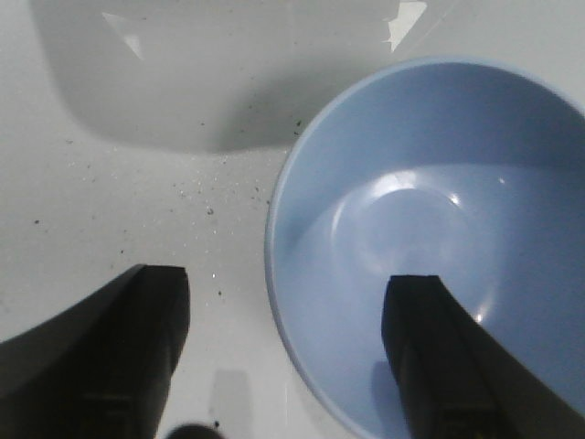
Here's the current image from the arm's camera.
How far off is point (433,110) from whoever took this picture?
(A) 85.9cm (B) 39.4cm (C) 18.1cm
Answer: (C)
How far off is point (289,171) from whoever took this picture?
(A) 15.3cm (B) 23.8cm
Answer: (A)
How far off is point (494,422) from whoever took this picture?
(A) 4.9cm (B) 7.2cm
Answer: (B)
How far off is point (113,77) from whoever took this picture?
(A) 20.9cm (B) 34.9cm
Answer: (A)
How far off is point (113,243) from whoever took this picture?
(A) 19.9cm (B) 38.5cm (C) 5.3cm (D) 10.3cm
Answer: (A)
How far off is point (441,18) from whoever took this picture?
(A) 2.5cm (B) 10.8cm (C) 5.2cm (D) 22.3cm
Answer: (D)
